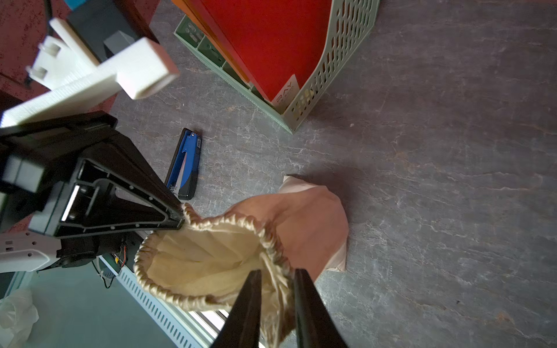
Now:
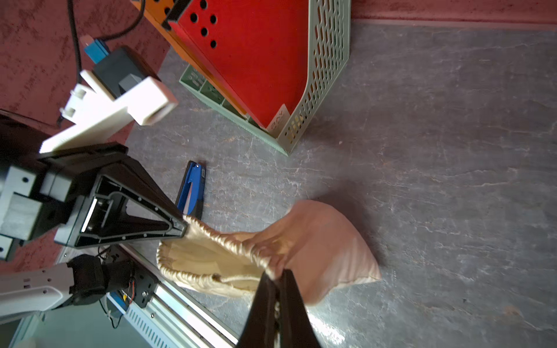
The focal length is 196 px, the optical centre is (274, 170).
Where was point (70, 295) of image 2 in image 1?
[57, 258]
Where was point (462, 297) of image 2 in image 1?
[456, 299]
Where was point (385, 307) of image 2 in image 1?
[377, 299]
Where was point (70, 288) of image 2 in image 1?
[57, 252]
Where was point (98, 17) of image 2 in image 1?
out of view
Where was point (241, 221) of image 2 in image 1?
[237, 198]
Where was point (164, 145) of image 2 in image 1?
[157, 107]
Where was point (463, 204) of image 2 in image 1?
[475, 206]
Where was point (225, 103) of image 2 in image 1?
[226, 66]
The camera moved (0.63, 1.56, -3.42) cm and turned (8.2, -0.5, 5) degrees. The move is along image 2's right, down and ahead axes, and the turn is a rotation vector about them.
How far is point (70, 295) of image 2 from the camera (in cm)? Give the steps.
Same point in image 1: (57, 258)
Lens distortion: small, but non-square pixels can throw off triangulation
Depth by eye ≈ 37.5 cm
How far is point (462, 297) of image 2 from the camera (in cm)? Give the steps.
Same point in image 1: (456, 299)
Lens distortion: small, but non-square pixels can throw off triangulation
Depth by eye ≈ 30.4 cm
